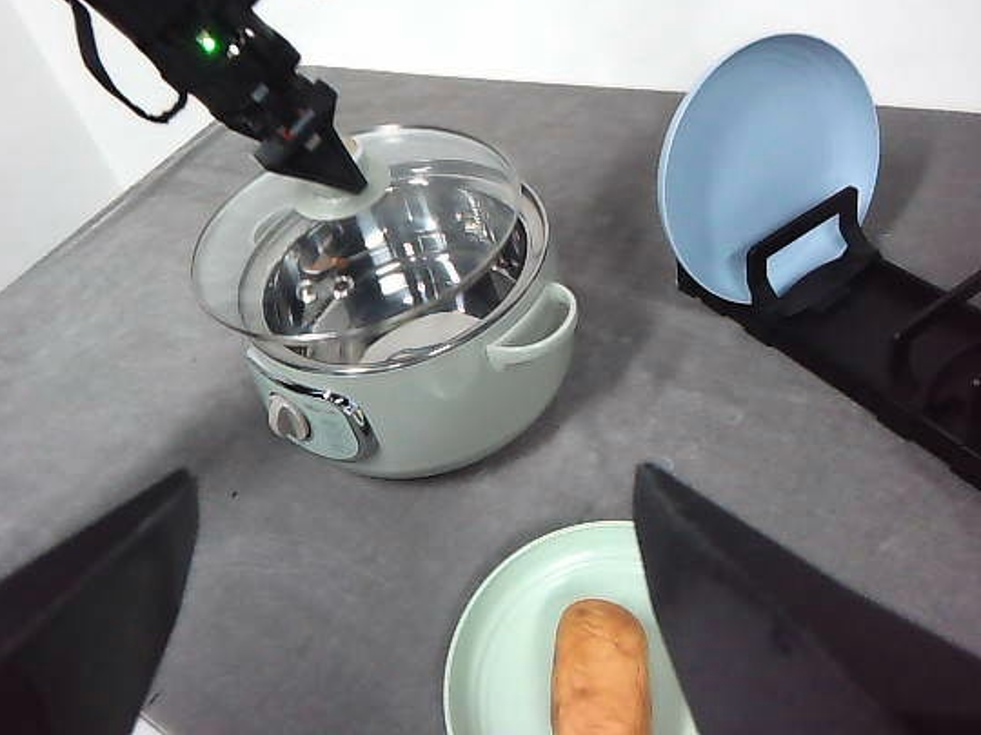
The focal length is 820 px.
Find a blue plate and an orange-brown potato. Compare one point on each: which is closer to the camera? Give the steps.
Blue plate: pixel (776, 131), depth ~ 63.1 cm
Orange-brown potato: pixel (600, 652), depth ~ 44.4 cm
Compare the depths: 44.4 < 63.1
Closer: orange-brown potato
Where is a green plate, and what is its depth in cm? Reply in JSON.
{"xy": [498, 670], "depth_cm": 49.2}
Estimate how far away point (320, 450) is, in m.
0.58
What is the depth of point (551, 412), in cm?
63.4
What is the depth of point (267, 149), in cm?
52.1
